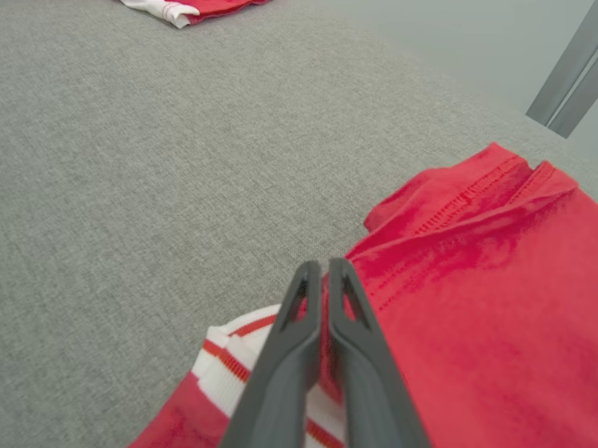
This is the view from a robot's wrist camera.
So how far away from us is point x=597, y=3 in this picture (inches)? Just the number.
19.9
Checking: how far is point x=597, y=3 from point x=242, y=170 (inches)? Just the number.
22.8
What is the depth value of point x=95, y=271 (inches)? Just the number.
6.2
